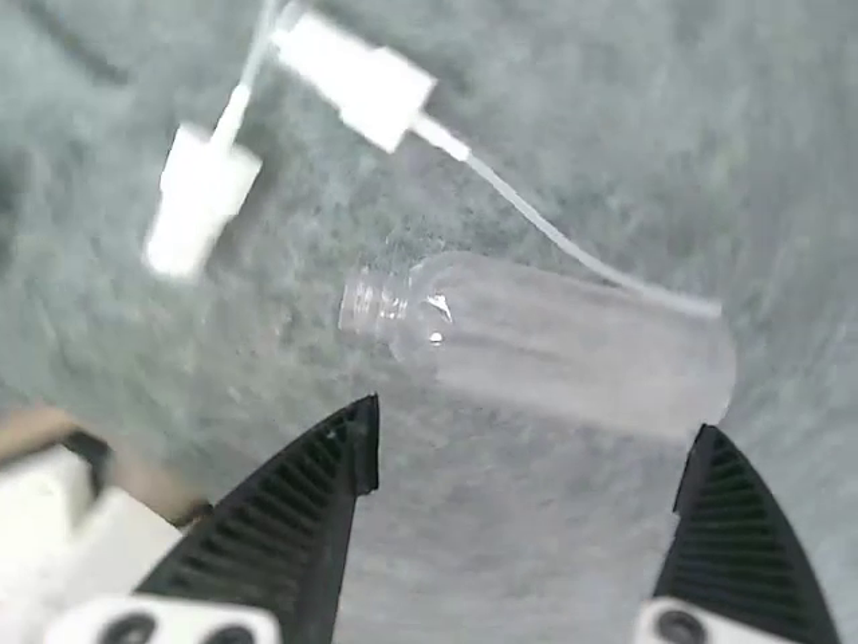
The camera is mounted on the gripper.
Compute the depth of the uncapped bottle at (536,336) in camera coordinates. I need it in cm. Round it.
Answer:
I'd estimate 21 centimeters.
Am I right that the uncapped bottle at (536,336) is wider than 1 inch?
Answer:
yes
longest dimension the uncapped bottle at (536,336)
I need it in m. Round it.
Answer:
I'd say 0.14 meters.
